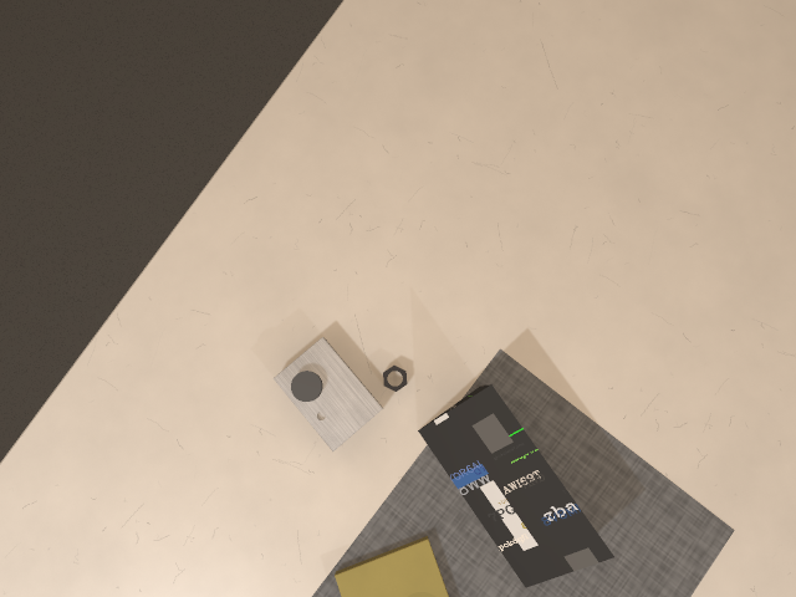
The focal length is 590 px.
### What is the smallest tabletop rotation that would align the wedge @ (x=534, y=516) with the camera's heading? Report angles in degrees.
38 degrees.

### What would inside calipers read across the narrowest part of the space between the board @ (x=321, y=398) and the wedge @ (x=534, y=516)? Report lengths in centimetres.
3 centimetres.

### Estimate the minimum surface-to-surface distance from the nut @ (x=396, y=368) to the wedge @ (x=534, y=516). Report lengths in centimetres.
4 centimetres.

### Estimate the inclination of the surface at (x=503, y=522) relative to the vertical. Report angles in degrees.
50 degrees.

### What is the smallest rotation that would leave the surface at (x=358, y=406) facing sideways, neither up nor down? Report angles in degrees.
90 degrees.

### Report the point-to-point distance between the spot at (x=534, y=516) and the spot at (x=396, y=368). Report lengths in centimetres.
16 centimetres.

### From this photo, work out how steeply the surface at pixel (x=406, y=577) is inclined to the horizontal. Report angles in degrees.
0 degrees.

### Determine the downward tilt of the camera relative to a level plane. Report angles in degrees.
81 degrees.

